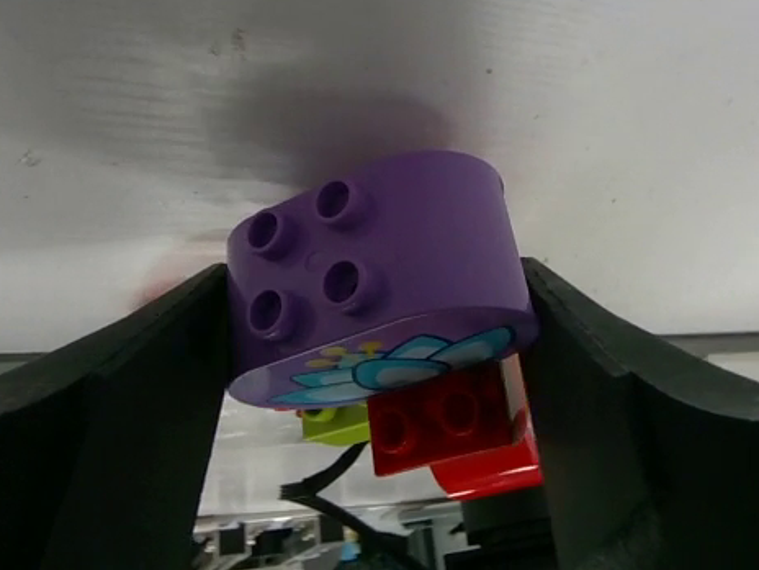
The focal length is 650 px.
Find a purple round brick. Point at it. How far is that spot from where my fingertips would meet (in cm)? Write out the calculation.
Where the fingertips would meet: at (374, 273), depth ≈ 14.9 cm
Purple round brick: at (378, 282), depth ≈ 10.8 cm
Ahead = object depth − fingertip depth = 10.8 − 14.9 = -4.1 cm
Right of the fingertips ≈ 0.2 cm
Down from the fingertips ≈ -0.4 cm
Distance = √(ahead² + right² + down²) = √((-4.1)² + 0.2² + (-0.4)²) = 4.1 cm
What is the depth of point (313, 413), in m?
0.166
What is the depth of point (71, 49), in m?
0.108
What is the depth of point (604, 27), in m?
0.123
